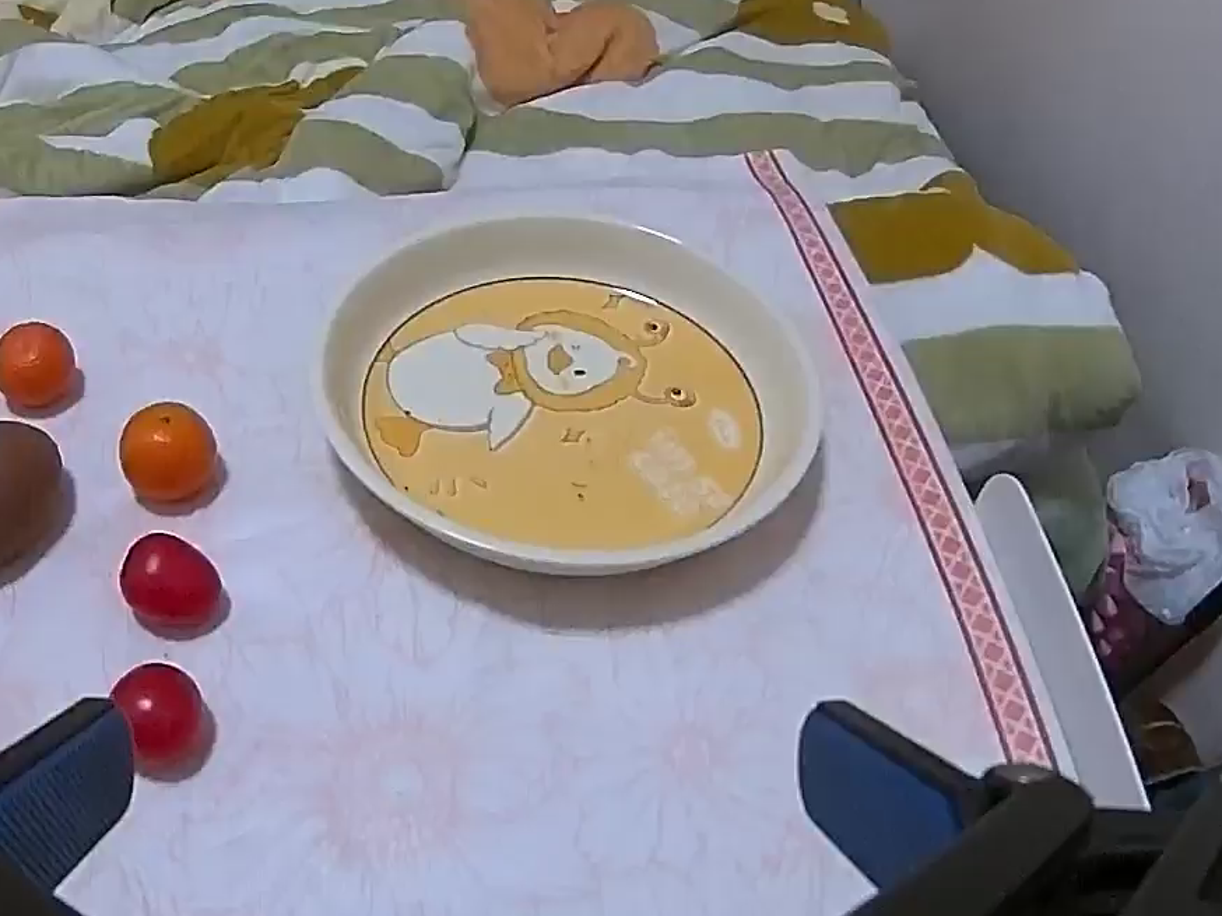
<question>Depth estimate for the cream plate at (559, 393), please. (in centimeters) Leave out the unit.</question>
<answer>43.7</answer>
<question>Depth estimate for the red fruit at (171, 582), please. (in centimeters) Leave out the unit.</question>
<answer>34.8</answer>
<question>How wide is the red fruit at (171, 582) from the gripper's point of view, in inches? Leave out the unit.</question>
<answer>1.4</answer>
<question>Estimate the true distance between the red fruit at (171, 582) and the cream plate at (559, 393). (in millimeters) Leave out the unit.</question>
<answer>181</answer>
